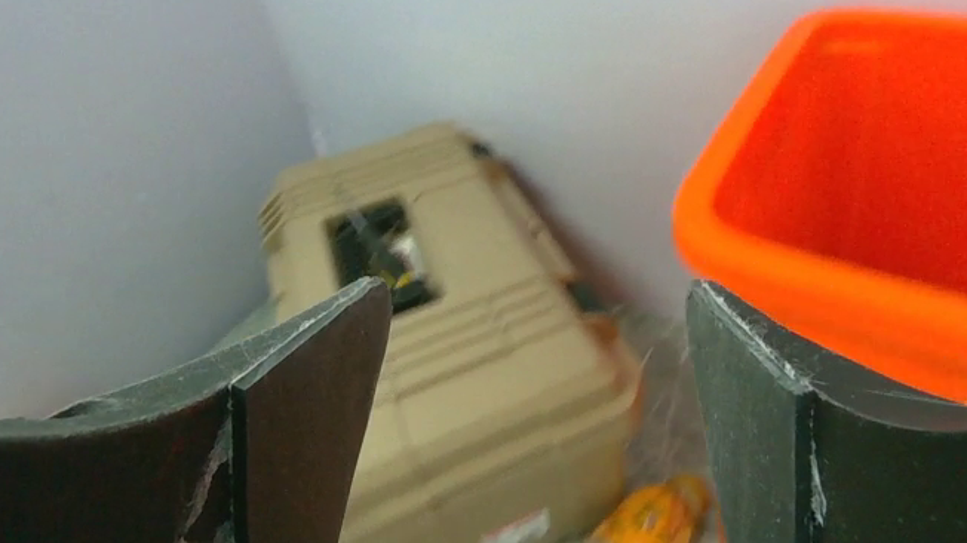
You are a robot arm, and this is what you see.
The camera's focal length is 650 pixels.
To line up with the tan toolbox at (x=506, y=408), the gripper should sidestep left.
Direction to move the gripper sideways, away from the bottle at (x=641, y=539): left.
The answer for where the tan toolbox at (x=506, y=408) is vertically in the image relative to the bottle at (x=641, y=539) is up.
